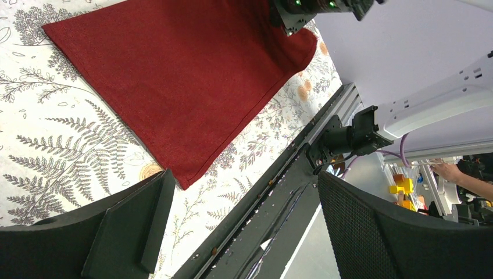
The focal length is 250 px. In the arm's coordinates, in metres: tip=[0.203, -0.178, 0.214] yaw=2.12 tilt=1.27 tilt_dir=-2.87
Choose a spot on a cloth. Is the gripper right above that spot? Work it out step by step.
Cloth: pixel (187, 77)
Where the gripper would land: (130, 194)
Error right in the image ≈ 0.059 m
Error up in the image ≈ 0.179 m
Image right, in the arm's axes = (cos(yaw), sin(yaw)) = (cos(2.12), sin(2.12)) = (-0.522, 0.853)
Image up, in the arm's axes = (-sin(yaw), cos(yaw)) = (-0.853, -0.522)
Move = error right × image right + error up × image up = 0.059 × (-0.522, 0.853) + 0.179 × (-0.853, -0.522) = (-0.183, -0.043) m
Target = tip + move = (0.203, -0.178) + (-0.183, -0.043) = (0.020, -0.221) m
Distance to move = √((-0.183)² + (-0.043)²) = 0.188 m
Lined up (within 0.02 m)? 0.188 ≥ 0.02, so no
